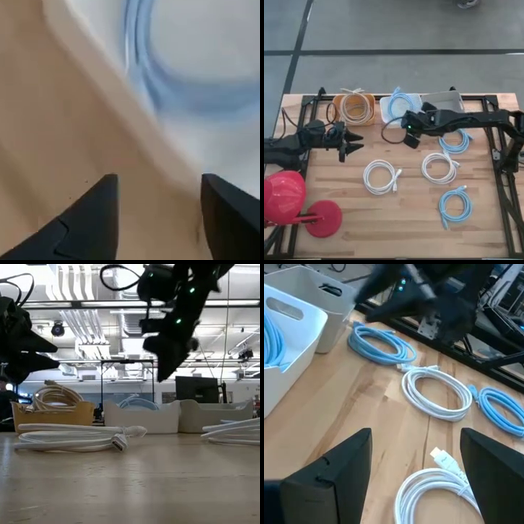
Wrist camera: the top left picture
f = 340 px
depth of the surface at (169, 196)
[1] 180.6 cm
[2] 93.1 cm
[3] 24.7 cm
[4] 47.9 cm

[3] 24.7 cm

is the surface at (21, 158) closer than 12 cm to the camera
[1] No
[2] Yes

[1] No

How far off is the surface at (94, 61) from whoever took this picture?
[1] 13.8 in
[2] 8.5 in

[2] 8.5 in

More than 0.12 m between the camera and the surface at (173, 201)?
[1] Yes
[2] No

[1] Yes

